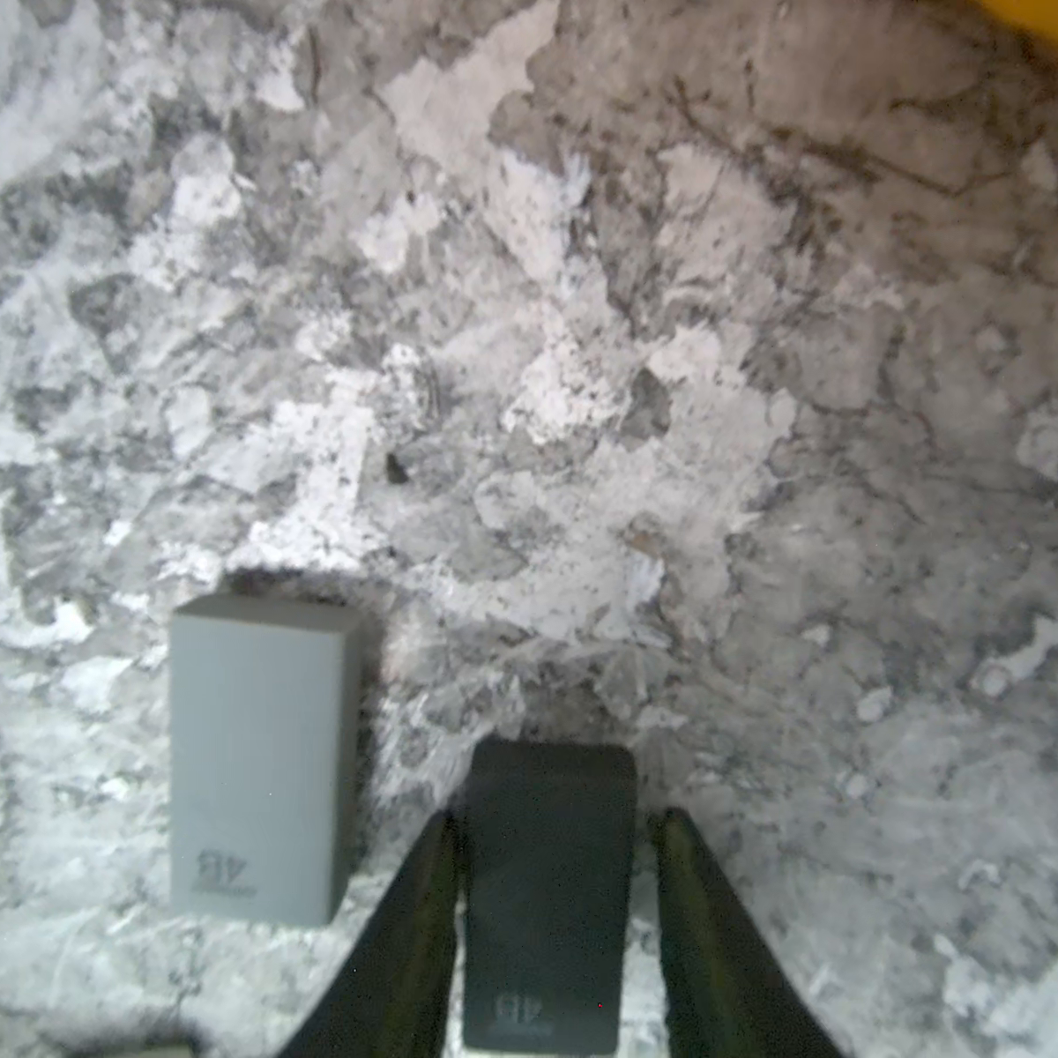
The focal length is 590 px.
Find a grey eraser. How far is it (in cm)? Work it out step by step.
Position in the image: (262, 655)
Endpoints: (256, 919), (266, 598)
Apparent span = √((266 - 256)² + (919 - 598)²) = 321 px
Physical span ≈ 4.5 cm
Depth = focal length × physical span / apparent span = 590 × 4.5 / 321 = 8.3 cm
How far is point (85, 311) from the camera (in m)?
0.084
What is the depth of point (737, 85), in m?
0.080
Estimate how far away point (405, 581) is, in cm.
9.0
